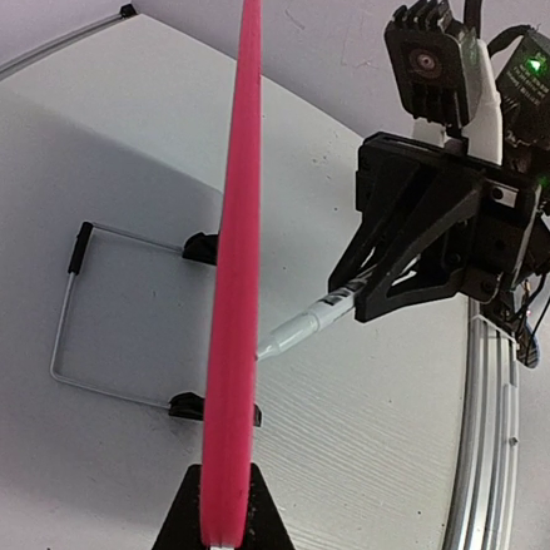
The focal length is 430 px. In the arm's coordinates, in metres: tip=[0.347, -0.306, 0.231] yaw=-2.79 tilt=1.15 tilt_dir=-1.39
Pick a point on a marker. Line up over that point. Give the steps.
Marker: at (333, 306)
Where the gripper would land: (118, 521)
Error right in the image: about 0.049 m
Error up in the image: about 0.069 m
Image right, in the arm's axes = (cos(yaw), sin(yaw)) = (cos(-2.79), sin(-2.79)) = (-0.939, -0.344)
Image up, in the arm's axes = (-sin(yaw), cos(yaw)) = (0.344, -0.939)
Move = error right * image right + error up * image up = 0.049 * (-0.939, -0.344) + 0.069 * (0.344, -0.939) = (-0.022, -0.082) m
Goal = tip + move = (0.347, -0.306) + (-0.022, -0.082) = (0.325, -0.388) m
Distance to move = sqrt((-0.022)^2 + (-0.082)^2) = 0.085 m
Lined up already (within 0.02 m)? 0.085 >= 0.02, so no
